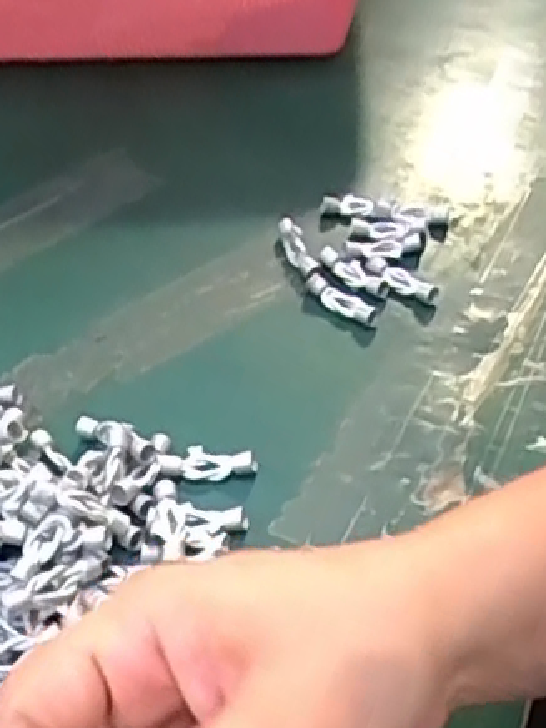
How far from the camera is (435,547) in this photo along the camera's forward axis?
0.779ft

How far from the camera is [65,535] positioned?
341mm

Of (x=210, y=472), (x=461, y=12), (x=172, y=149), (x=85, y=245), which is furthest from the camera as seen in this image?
(x=461, y=12)

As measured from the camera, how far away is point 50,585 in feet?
1.082

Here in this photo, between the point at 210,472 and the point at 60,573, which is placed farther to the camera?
the point at 210,472

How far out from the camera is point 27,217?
489 millimetres

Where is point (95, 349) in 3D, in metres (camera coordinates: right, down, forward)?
(-0.078, -0.006, 0.431)

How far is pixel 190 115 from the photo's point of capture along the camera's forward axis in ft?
1.782

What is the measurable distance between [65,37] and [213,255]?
0.184 meters

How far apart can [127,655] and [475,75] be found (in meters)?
0.457

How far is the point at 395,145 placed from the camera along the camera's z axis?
0.535m

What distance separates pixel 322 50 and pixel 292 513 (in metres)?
0.316

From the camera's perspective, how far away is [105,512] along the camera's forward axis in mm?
351

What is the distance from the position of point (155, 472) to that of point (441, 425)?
0.117m

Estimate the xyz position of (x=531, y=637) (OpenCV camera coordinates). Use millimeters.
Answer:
(66, 69, 242)

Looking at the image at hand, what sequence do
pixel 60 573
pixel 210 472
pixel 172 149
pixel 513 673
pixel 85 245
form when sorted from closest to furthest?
pixel 513 673 < pixel 60 573 < pixel 210 472 < pixel 85 245 < pixel 172 149

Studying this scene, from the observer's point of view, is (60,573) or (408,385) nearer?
(60,573)

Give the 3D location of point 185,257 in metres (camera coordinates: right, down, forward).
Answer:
(-0.042, -0.050, 0.473)

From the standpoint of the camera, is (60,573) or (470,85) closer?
(60,573)

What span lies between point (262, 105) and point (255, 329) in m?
0.186

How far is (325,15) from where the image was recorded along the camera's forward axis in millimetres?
552

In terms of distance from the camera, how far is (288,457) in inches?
15.17

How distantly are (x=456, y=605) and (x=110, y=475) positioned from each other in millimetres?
176
